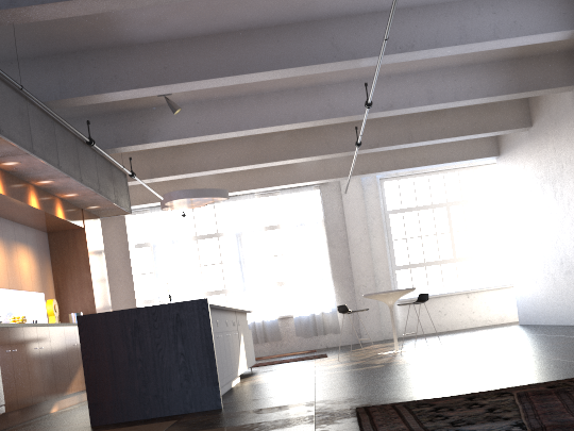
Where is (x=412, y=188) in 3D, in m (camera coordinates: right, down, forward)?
(2.97, -0.62, 22.28)

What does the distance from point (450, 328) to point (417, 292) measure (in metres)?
1.14

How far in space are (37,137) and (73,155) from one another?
153 cm

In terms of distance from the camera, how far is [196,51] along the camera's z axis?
35.3ft

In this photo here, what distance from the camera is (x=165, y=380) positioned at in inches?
317

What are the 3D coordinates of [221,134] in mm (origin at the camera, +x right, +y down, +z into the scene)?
(-934, -1145, 13678)

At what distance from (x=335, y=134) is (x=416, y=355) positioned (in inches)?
210

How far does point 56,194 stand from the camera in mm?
12317

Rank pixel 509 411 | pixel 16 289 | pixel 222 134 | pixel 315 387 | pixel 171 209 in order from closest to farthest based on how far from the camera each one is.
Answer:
pixel 509 411 → pixel 315 387 → pixel 16 289 → pixel 222 134 → pixel 171 209

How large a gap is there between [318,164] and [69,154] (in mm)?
8547

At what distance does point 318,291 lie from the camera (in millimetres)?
21761

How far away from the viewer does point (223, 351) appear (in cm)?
1001

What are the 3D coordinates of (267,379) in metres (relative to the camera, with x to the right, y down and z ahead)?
(-0.25, 2.05, 11.66)

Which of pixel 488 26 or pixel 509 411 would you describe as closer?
pixel 509 411

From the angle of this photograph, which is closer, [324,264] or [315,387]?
[315,387]

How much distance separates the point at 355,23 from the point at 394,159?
8.74 m

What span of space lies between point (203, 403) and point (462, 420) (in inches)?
144

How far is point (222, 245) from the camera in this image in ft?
72.4

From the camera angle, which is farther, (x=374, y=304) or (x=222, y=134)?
(x=374, y=304)

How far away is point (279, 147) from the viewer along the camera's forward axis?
1649 cm

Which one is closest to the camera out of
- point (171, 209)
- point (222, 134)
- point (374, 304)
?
point (222, 134)

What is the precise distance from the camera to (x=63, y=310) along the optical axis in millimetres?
13664

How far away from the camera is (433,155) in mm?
19281
